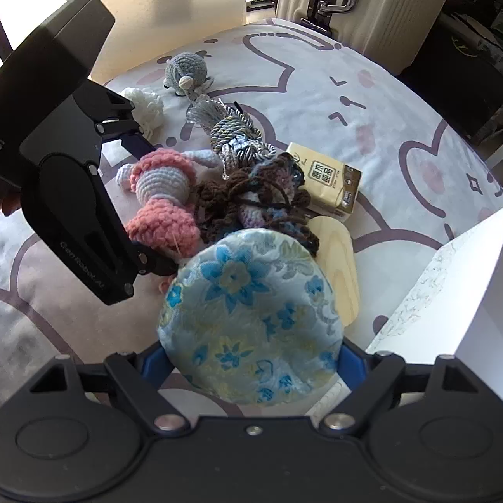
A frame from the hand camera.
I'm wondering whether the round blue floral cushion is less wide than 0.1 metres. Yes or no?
yes
